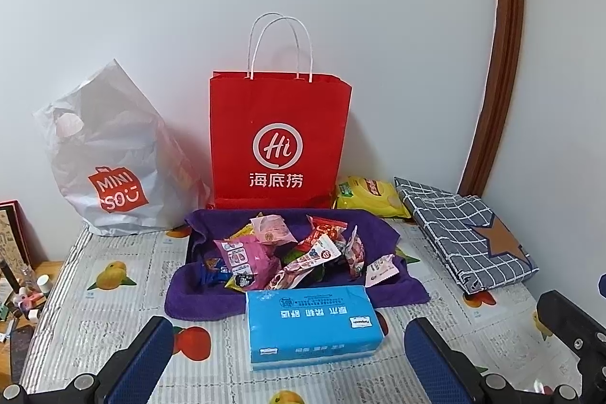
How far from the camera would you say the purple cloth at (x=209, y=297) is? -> Somewhere near 361 millimeters.
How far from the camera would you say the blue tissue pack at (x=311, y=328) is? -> Somewhere near 313 millimeters.
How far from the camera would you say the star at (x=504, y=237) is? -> Somewhere near 552 millimeters.
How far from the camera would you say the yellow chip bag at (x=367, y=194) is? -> Somewhere near 600 millimeters.
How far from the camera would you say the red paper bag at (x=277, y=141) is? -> Somewhere near 472 millimeters.
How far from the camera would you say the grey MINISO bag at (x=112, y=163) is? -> Somewhere near 384 millimeters.
